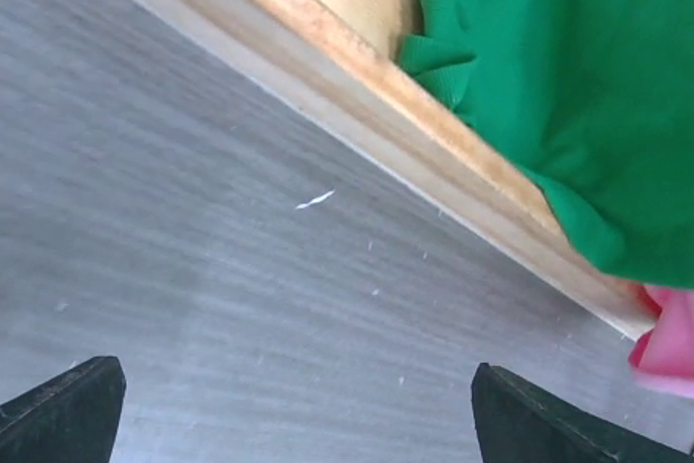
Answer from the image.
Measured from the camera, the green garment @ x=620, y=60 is 30 cm away.
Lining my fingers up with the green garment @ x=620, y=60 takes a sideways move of 16 cm to the right.
